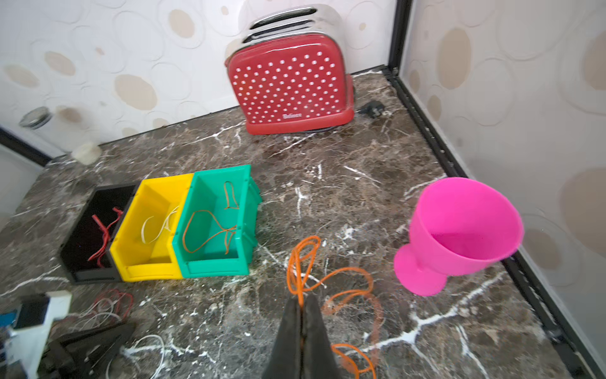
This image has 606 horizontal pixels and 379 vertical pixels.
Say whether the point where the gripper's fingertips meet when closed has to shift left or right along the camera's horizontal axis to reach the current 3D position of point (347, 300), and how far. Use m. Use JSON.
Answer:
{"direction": "right", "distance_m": 0.070}

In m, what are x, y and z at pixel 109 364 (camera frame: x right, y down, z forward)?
(-0.317, 0.271, 0.349)

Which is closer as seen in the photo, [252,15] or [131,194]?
[131,194]

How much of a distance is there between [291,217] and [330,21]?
365mm

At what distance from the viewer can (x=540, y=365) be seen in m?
0.255

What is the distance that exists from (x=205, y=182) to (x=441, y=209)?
1.338ft

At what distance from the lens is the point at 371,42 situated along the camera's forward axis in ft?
1.972

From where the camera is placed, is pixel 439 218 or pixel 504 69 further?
pixel 504 69

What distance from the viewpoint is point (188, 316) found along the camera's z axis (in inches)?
14.33

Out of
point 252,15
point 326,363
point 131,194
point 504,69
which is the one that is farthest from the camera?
point 252,15

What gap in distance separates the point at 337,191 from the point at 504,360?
313 mm

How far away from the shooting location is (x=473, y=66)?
15.15 inches

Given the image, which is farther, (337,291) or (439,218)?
(337,291)

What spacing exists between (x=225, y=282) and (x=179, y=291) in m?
0.090

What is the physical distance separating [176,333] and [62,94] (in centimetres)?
71.0

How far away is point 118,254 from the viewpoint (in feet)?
1.226

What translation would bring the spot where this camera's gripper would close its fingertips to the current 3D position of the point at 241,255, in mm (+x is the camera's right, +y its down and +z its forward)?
(-98, 50, 247)

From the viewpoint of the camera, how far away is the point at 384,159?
0.449m

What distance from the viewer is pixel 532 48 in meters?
0.287

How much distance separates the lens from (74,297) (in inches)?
16.80

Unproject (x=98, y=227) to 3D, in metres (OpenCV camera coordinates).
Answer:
(-0.437, 0.079, 0.454)

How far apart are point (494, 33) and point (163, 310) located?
2.302 ft

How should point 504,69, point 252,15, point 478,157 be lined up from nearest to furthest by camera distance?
point 504,69 → point 478,157 → point 252,15

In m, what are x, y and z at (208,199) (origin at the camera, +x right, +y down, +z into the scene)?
(-0.197, 0.023, 0.446)

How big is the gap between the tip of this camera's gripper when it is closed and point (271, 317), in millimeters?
285

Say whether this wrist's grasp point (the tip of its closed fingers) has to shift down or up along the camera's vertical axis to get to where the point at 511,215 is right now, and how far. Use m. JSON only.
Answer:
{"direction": "up", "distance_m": 0.028}

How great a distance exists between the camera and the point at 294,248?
38.9 centimetres
